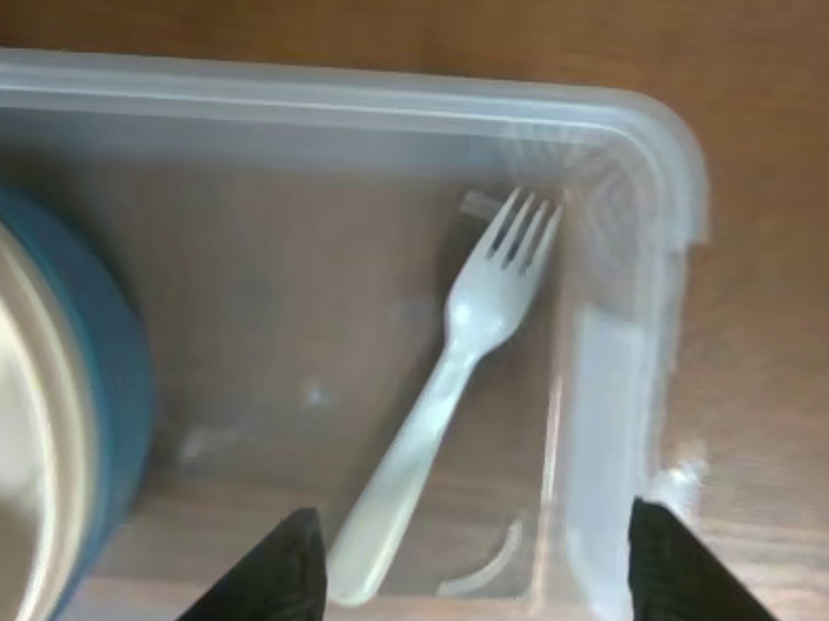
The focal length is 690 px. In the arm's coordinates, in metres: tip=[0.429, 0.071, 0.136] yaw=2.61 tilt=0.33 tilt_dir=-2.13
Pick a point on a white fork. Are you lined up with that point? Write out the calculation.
White fork: at (491, 297)
Spot straight below the gripper: (457, 354)
Error right in the picture ≈ 0.011 m
Error up in the picture ≈ 0.018 m
Picture right, in the arm's axes = (cos(yaw), sin(yaw)) = (cos(2.61), sin(2.61)) = (-0.862, 0.507)
Picture up, in the arm's axes = (-sin(yaw), cos(yaw)) = (-0.507, -0.862)
Move = error right × picture right + error up × picture up = 0.011 × (-0.862, 0.507) + 0.018 × (-0.507, -0.862) = (-0.019, -0.010) m
New position = tip + move = (0.429, 0.071) + (-0.019, -0.010) = (0.410, 0.061) m
Length of the move = √((-0.019)² + (-0.010)²) = 0.021 m
Lined up (within 0.02 m)? 0.021 ≥ 0.02, so no
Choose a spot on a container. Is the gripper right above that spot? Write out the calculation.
Container: at (280, 192)
Spot straight below the gripper: (457, 354)
Error right in the picture ≈ -0.061 m
Error up in the picture ≈ 0.055 m
Picture right, in the arm's axes = (cos(yaw), sin(yaw)) = (cos(2.61), sin(2.61)) = (-0.862, 0.507)
Picture up, in the arm's axes = (-sin(yaw), cos(yaw)) = (-0.507, -0.862)
Move = error right × picture right + error up × picture up = -0.061 × (-0.862, 0.507) + 0.055 × (-0.507, -0.862) = (0.025, -0.078) m
New position = tip + move = (0.429, 0.071) + (0.025, -0.078) = (0.454, -0.007) m
Length of the move = √(0.025² + (-0.078)²) = 0.082 m
Lined up (within 0.02 m)? 0.082 ≥ 0.02, so no
